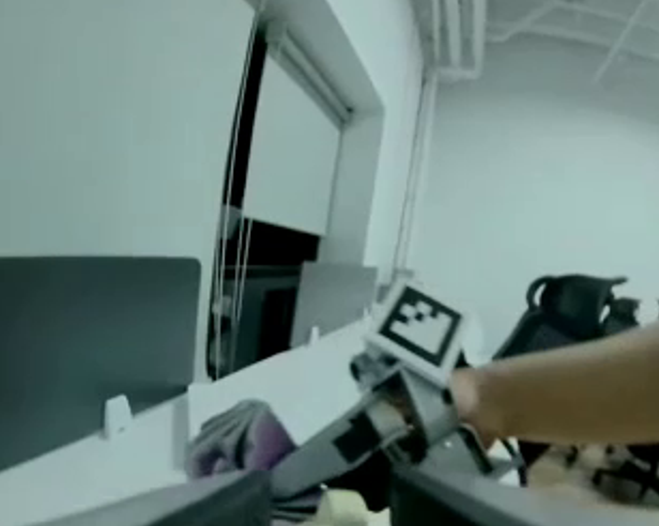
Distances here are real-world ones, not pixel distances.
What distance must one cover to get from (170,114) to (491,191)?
2.603m

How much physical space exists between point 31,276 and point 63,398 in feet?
0.530

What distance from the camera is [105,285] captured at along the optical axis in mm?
355

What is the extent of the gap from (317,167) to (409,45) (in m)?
1.278

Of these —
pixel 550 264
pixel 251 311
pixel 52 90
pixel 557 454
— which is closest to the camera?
pixel 52 90

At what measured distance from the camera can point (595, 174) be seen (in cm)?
230.2

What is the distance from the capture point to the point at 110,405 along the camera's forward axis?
36.3 cm

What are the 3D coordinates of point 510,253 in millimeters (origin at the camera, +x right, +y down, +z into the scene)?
(1504, -111, 2530)

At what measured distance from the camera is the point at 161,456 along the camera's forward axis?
0.354 meters

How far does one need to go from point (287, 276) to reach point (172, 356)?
3.436ft

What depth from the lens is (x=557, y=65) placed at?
2399mm

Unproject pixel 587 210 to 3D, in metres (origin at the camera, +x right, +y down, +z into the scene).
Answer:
(2.137, -0.498, 2.325)

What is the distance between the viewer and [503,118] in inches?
100.83

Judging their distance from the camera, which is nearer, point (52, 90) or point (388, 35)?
point (52, 90)

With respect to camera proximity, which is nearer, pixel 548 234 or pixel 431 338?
pixel 431 338

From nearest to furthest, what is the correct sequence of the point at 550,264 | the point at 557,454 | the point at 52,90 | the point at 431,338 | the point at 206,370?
the point at 431,338 < the point at 52,90 < the point at 206,370 < the point at 557,454 < the point at 550,264

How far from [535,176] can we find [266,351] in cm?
254.8

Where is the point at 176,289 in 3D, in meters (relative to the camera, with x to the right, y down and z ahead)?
(-0.237, 0.037, 0.470)

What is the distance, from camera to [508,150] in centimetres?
255.0

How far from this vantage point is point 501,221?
8.396 ft

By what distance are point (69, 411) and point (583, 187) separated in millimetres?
3293

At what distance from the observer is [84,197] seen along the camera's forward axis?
48.8 cm
